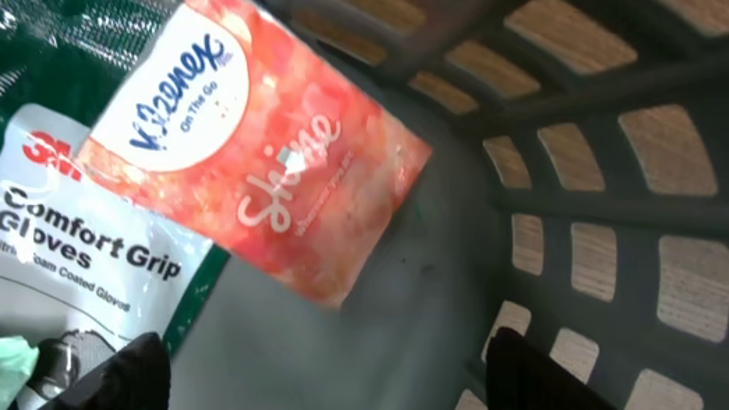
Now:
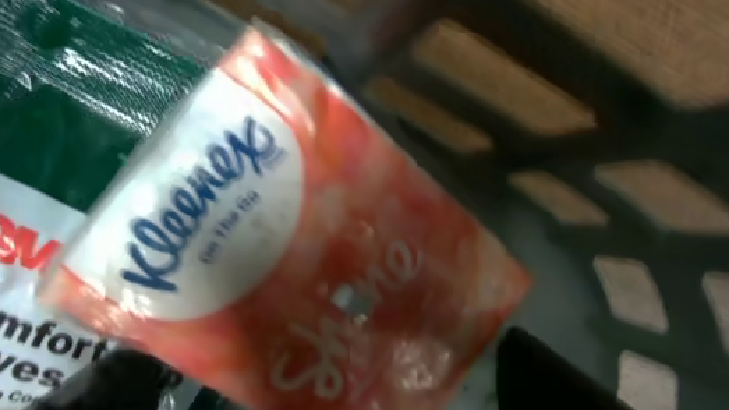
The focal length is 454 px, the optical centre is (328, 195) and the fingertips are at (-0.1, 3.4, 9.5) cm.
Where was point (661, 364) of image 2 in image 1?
[533, 214]
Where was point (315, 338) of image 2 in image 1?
[266, 186]
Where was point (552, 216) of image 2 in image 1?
[448, 110]
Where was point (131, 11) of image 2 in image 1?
out of view
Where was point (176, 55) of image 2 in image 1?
[158, 13]
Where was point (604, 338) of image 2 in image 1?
[501, 208]
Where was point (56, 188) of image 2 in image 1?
[81, 115]
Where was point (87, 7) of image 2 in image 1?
out of view
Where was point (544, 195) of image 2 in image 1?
[435, 92]
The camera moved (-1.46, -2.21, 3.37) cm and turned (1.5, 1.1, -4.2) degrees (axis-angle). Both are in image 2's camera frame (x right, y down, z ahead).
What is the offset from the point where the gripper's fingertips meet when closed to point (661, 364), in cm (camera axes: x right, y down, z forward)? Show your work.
In image 1: (533, 214)
Lens distortion: small
Without the rotation = (533, 214) rotated by (-1.5, -1.1, 4.2) degrees = (521, 240)
Parallax in x = 521 − 661 = -140 px
Pixels from centre = 521 − 328 = 193 px
Depth = (focal length × move right − pixels from centre × move ahead) ÷ parallax = (454 × (-1.46) − 193 × 3.37) ÷ (-140) = (-662.84 − 650.41) ÷ (-140) = -1313.25 ÷ (-140) = 9.4 cm
Right of the camera = (x − centre x) × depth ÷ focal length = (661 − 328) × 9.4 ÷ 454 = 6.9 cm
Down from the camera = (y − centre y) × depth ÷ focal length = (364 − 195) × 9.4 ÷ 454 = 3.5 cm
Offset = (right, down, depth) − fingertips = (6.9, 3.5, 9.4) − (-0.1, 3.4, 9.5) = (7.0, 0.1, -0.1) cm
Is that point where the fingertips would close? no
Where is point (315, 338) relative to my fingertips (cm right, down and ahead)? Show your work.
In image 1: (266, 186)
Lens distortion: small
Without the rotation = (266, 186) rotated by (-1.5, -1.1, 4.2) degrees = (258, 193)
Parallax in y = 193 − 338 = -145 px
Pixels from centre = 193 − 195 = -2 px
Depth = (focal length × move down − pixels from centre × move ahead) ÷ parallax = (454 × (-2.21) − (-2) × 3.37) ÷ (-145) = (-1003.34 − (-6.74)) ÷ (-145) = -996.6 ÷ (-145) = 6.9 cm
Right of the camera = (x − centre x) × depth ÷ focal length = (315 − 328) × 6.9 ÷ 454 = -0.2 cm
Down from the camera = (y − centre y) × depth ÷ focal length = (338 − 195) × 6.9 ÷ 454 = 2.2 cm
Offset = (right, down, depth) − fingertips = (-0.2, 2.2, 6.9) − (-0.1, 3.4, 9.5) = (-0.1, -1.2, -2.6) cm
Is that point where the fingertips would close? no
